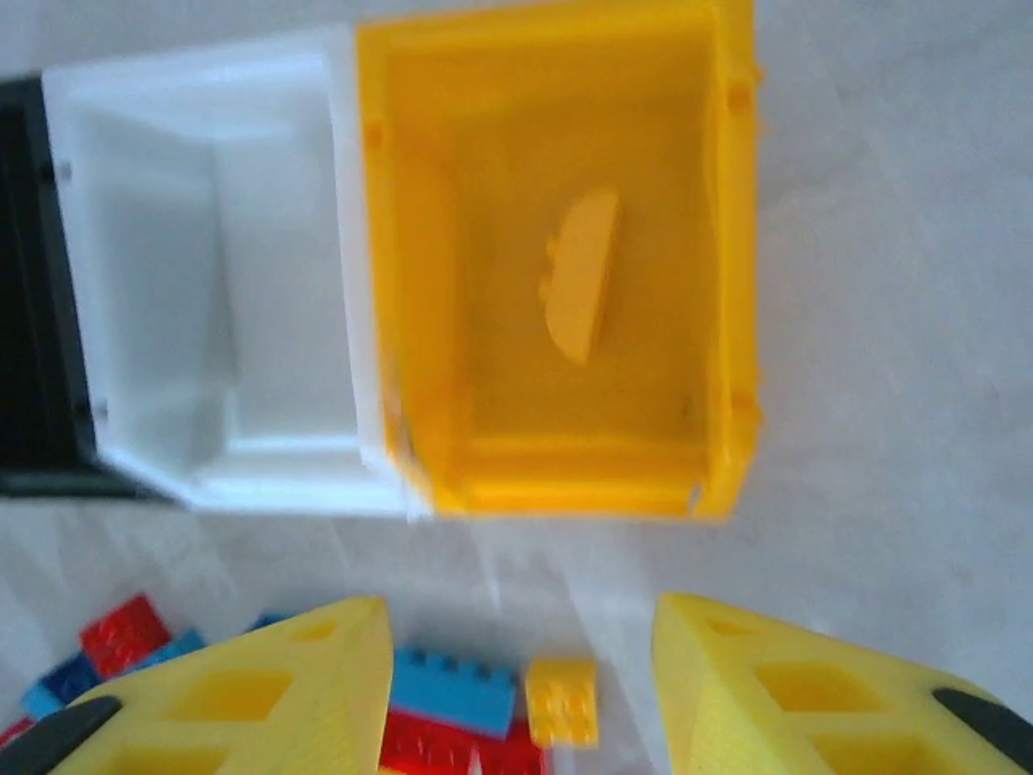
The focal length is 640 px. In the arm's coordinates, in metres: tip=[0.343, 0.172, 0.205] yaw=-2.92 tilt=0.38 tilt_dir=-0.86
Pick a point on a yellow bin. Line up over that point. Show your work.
Yellow bin: at (549, 485)
Going straight down, the gripper lands at: (596, 416)
Gap right in the image ~ -0.016 m
Gap up in the image ~ -0.022 m
Image right, in the arm's axes = (cos(yaw), sin(yaw)) = (cos(-2.92), sin(-2.92)) = (-0.976, -0.220)
Image up, in the arm's axes = (-sin(yaw), cos(yaw)) = (0.220, -0.976)
Move = gap right * image right + gap up * image up = -0.016 * (-0.976, -0.220) + (-0.022) * (0.220, -0.976) = (0.011, 0.025) m
Target = tip + move = (0.343, 0.172) + (0.011, 0.025) = (0.354, 0.197) m
Distance to move = sqrt(0.011**2 + 0.025**2) = 0.027 m
Lined up already (within 0.02 m)? 0.027 >= 0.02, so no
